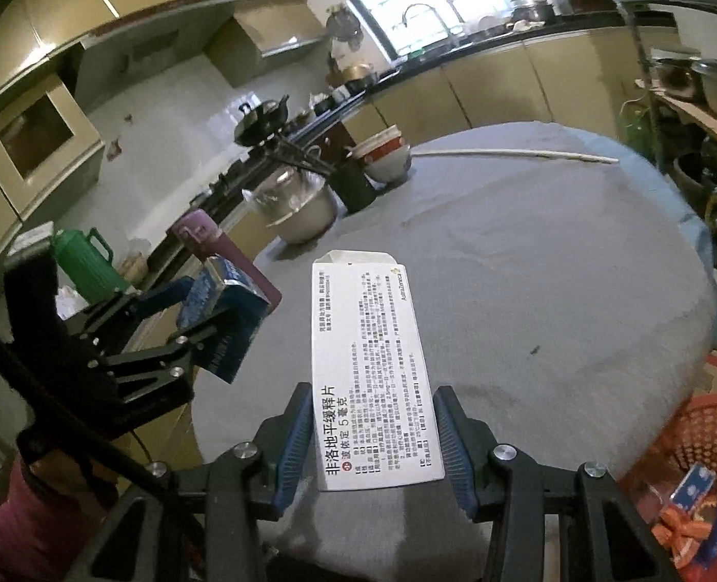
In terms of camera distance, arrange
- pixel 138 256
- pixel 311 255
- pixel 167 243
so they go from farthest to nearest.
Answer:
pixel 167 243 > pixel 138 256 > pixel 311 255

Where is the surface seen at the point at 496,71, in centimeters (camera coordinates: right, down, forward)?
(61.1, -100.8, 107.3)

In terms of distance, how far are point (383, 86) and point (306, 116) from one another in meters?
0.442

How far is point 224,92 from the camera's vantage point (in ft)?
4.480

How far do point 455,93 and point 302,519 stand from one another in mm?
1628

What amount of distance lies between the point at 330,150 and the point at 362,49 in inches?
45.78

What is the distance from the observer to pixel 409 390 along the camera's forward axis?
0.107m

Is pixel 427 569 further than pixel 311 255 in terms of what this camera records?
No

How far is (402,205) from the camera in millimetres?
548

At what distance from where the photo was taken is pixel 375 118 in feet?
4.813

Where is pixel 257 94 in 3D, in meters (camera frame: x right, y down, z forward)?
(-0.605, -1.176, 1.538)

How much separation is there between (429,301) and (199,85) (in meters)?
1.690

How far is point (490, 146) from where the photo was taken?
0.540m

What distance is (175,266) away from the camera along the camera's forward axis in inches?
27.64

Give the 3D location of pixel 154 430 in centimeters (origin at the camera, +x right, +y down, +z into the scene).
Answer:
(-51.8, 34.2, 61.3)

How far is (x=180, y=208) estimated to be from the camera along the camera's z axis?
1216 millimetres

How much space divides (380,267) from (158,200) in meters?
1.382

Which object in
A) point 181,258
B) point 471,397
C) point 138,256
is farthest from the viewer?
point 138,256

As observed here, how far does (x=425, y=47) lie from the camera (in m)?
1.535

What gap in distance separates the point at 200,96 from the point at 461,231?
159.3cm

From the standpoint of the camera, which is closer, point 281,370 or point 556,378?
point 556,378

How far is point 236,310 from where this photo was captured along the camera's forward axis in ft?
0.717

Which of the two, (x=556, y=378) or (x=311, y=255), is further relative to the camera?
(x=311, y=255)
